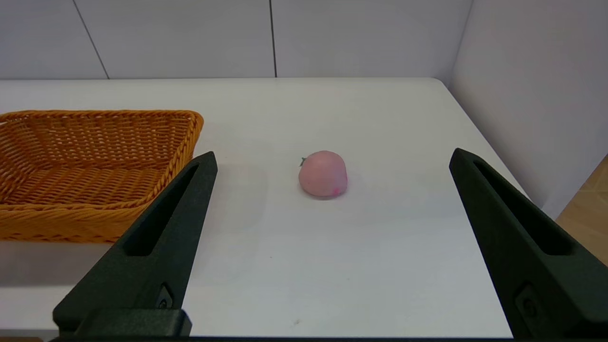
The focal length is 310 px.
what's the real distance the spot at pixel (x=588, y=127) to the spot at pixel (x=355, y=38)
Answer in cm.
44.6 centimeters

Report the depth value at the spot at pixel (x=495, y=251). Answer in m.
0.093 meters

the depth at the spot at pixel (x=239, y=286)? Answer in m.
0.310 meters

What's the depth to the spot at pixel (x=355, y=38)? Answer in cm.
66.2 centimeters

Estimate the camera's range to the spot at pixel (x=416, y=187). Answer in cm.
42.1 centimeters

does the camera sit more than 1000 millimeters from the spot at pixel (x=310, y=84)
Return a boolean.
false

